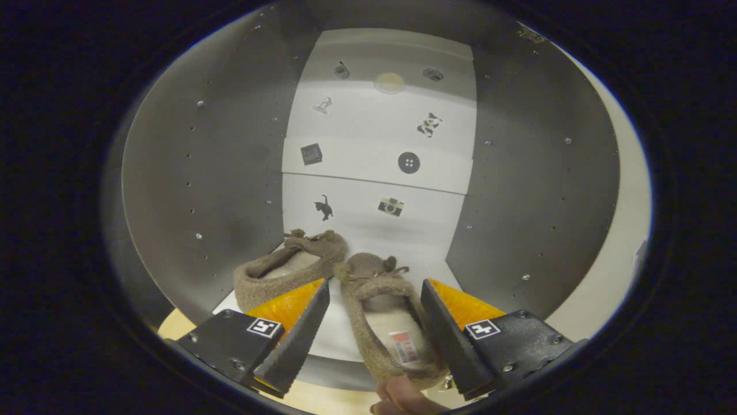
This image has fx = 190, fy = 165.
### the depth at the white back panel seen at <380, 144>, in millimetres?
336mm

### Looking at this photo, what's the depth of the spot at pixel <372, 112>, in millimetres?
314mm

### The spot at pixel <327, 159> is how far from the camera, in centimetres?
34.8cm

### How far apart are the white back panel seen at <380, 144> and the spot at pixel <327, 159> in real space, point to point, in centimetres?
10.9cm

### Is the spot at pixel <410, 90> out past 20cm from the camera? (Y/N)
Y

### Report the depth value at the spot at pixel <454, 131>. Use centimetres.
31.9cm

